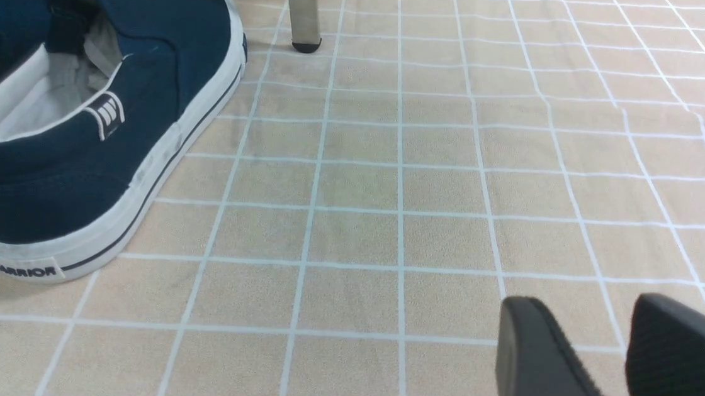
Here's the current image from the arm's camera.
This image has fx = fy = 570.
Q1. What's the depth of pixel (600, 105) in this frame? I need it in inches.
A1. Somewhere near 16.5 in.

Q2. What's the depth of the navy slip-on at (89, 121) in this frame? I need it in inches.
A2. Somewhere near 10.9 in.

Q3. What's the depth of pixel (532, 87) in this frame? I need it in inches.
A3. Somewhere near 17.3 in.

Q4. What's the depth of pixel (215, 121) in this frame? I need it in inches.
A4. Somewhere near 15.9 in.

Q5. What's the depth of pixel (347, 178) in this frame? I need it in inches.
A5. Somewhere near 14.1 in.

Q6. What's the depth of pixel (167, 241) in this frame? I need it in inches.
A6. Somewhere near 12.6 in.

